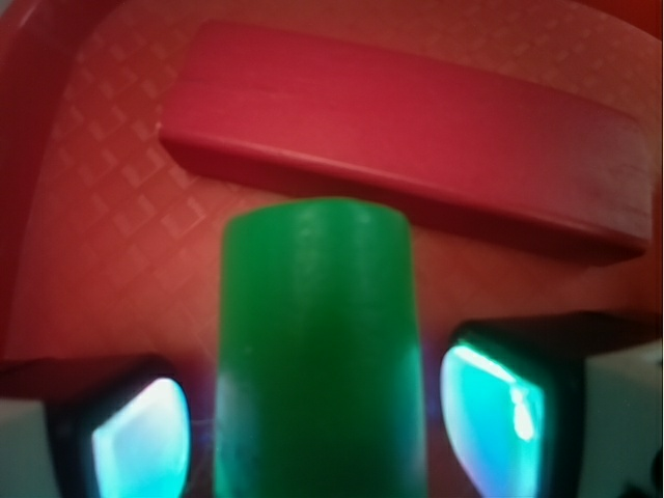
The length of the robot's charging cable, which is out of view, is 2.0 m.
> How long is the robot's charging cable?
The charging cable is 2.0 m long.
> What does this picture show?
A green rounded object sits between two gripper fingers, with a long red block behind it on a red woven-textured surface.
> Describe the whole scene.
The view looks down into what seems to be a red tray or basket with a woven pattern on its surface. A long red block lies across the upper part, and a green object with a rounded top is in front of it. Two gripper fingers with shiny, bluish-green tips come in at the lower left and right.
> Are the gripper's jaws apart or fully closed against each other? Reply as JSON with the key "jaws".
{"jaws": "apart"}
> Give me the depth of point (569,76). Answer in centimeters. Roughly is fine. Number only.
8
